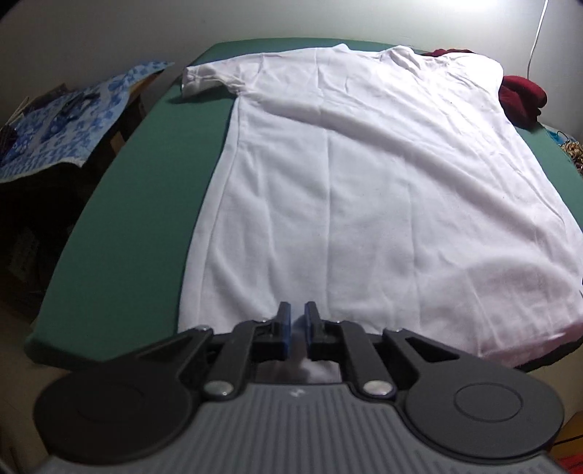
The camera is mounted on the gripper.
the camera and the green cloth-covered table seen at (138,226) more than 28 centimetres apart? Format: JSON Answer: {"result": false}
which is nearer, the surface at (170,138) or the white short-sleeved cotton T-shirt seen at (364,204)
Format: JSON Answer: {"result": "white short-sleeved cotton T-shirt seen at (364,204)"}
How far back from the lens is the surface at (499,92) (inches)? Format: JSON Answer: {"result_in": 13.8}
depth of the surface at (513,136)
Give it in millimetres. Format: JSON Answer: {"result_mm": 304}
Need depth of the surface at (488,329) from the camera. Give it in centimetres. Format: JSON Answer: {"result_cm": 15.3}
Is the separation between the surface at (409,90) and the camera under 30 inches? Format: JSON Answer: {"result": true}
